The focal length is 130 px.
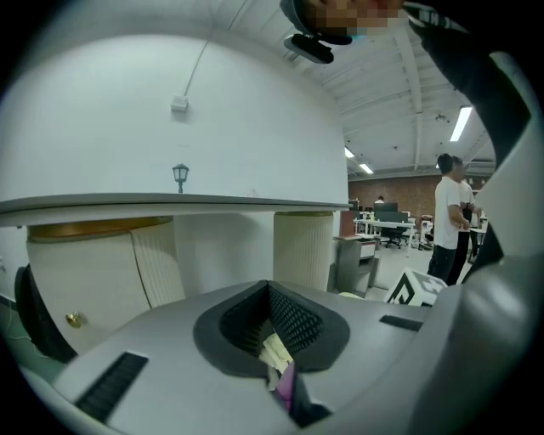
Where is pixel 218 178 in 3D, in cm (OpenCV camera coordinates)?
(-28.3, -20.7, 65.8)

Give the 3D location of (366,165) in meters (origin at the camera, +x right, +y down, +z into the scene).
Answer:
(3.048, -1.627, 3.327)

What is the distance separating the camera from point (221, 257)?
70.5 cm

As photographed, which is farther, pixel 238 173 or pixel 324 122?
pixel 324 122

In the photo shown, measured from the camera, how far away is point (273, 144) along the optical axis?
33.43 inches

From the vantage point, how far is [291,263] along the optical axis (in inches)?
19.84

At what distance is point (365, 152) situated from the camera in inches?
118.55

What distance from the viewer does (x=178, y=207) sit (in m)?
0.158

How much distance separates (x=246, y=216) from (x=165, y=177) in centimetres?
49.8

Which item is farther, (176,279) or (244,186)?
(244,186)

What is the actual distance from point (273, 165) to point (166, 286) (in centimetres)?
86.2

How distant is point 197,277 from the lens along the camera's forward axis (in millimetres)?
626

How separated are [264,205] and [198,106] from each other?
2.567ft

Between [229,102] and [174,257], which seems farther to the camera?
[229,102]

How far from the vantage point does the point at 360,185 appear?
448.3 centimetres

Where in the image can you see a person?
[444,217]

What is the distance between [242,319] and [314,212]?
454 millimetres

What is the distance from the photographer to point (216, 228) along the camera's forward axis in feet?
2.247
